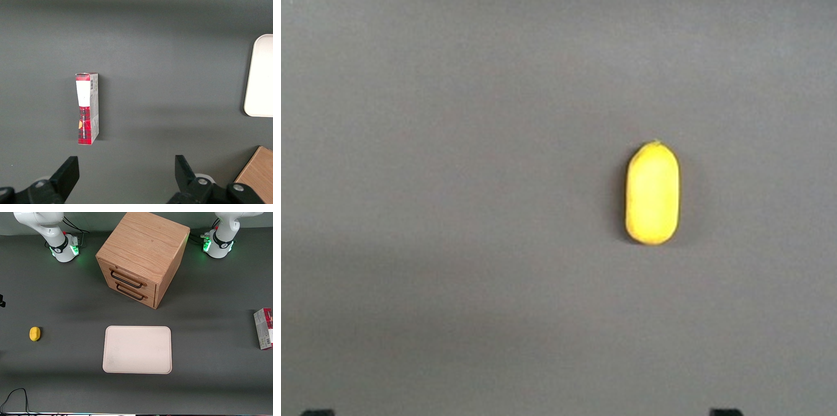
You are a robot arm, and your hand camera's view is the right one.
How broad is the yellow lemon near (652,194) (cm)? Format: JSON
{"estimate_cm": 4.7}
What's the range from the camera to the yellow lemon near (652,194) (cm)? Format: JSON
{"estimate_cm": 51.8}
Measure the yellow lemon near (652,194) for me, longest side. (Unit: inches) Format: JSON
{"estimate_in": 3.5}
